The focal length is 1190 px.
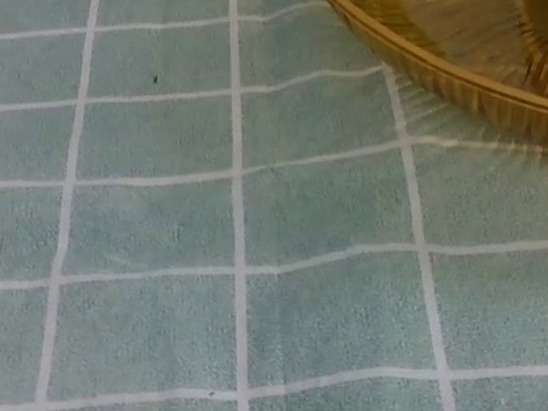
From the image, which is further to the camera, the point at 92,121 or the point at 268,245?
the point at 92,121

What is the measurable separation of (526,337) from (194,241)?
9.0 cm

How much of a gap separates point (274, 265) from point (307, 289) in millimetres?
12

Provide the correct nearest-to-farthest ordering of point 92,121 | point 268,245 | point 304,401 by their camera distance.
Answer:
point 304,401 → point 268,245 → point 92,121

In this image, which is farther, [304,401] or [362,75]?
[362,75]

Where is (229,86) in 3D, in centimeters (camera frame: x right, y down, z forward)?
(-1.4, -3.7, 36.5)

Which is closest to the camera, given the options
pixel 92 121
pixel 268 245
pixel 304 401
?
pixel 304 401

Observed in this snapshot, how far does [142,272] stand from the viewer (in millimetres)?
305

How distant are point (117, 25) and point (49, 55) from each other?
0.085 feet

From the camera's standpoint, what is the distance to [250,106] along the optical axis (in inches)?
14.05

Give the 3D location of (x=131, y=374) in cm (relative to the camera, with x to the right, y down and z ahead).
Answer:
(-3.4, 4.0, 28.0)

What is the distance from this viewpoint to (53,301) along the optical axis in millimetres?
299

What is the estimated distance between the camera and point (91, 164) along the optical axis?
341 millimetres

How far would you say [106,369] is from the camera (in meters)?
0.281

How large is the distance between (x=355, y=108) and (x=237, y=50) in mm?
52

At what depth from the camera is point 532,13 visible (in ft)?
1.259

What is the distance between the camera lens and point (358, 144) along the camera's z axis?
0.334 metres

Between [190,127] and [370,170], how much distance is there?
0.194ft

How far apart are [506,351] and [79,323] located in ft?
0.340

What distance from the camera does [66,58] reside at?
382mm

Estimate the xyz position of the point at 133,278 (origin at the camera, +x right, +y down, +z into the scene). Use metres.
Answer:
(-0.036, 0.019, 0.304)

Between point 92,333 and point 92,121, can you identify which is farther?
point 92,121

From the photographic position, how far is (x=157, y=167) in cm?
33.7
